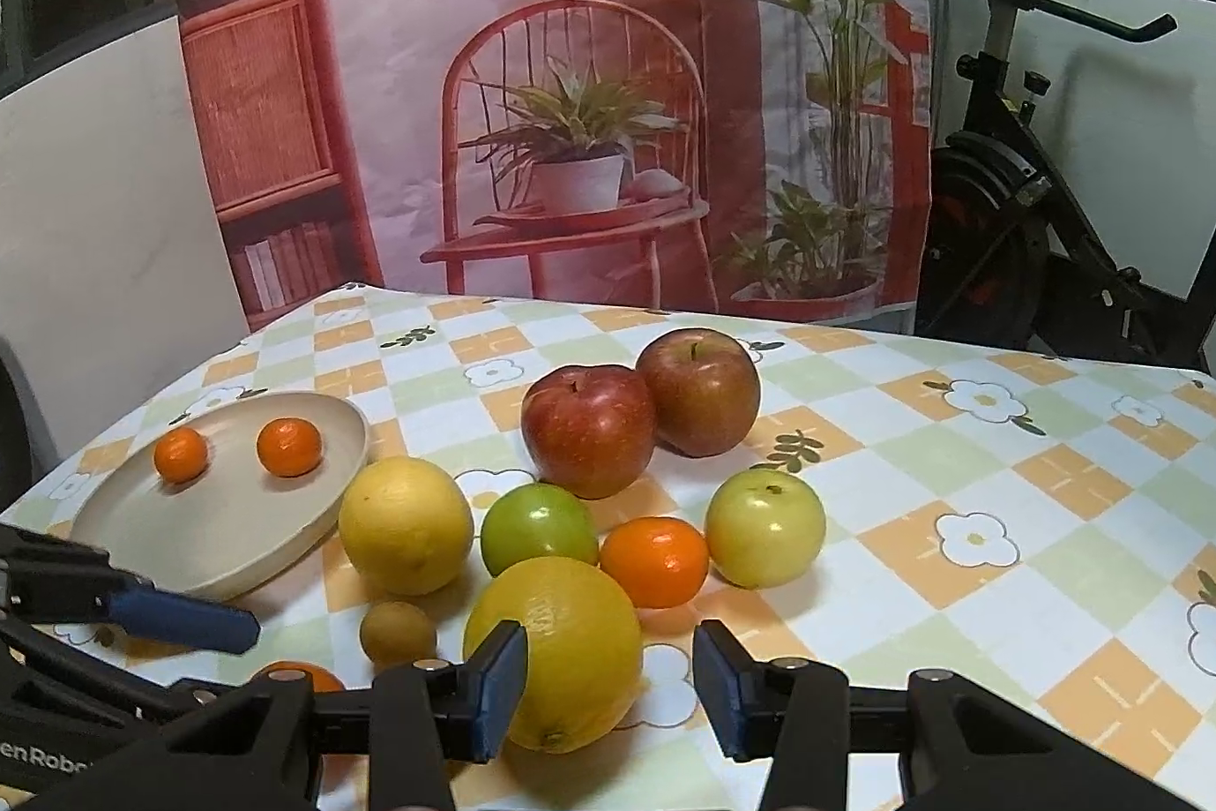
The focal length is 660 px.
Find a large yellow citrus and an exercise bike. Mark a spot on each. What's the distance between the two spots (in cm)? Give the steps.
Large yellow citrus: pixel (582, 621), depth ≈ 18.5 cm
Exercise bike: pixel (994, 282), depth ≈ 112.1 cm
Gap in the image plane ≈ 89.8 cm
Depth gap = 112.1 − 18.5 = 93.6 cm
Total distance = √(gap in the image plane² + depth gap²) = √(89.8² + 93.6²) = 129.7 cm
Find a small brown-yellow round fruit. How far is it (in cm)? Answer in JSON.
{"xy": [396, 633], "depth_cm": 22.3}
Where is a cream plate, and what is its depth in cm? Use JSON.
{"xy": [214, 537], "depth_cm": 30.6}
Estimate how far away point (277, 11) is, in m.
0.619
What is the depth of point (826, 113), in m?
0.967
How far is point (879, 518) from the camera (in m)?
0.280
